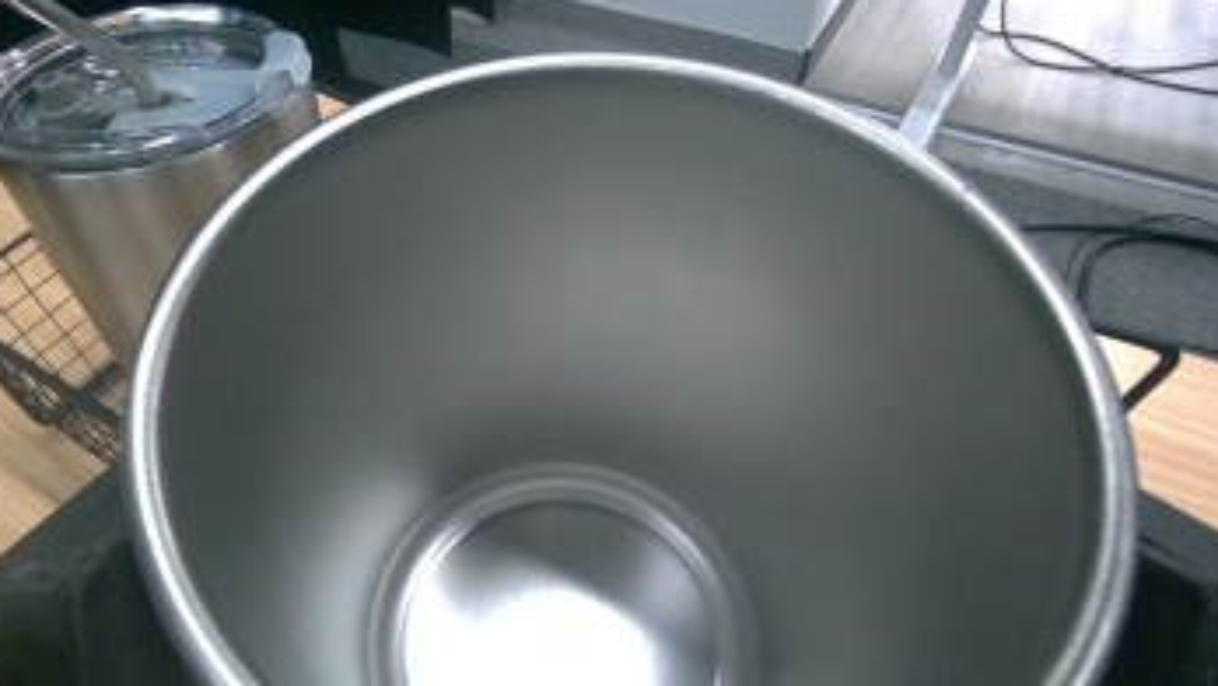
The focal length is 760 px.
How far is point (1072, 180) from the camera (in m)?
1.458
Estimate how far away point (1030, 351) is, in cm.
7.3
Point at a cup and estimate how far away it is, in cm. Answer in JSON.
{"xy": [621, 460], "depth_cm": 11.9}
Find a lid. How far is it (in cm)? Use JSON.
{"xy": [225, 78], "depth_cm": 20.8}
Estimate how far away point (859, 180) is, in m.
0.084
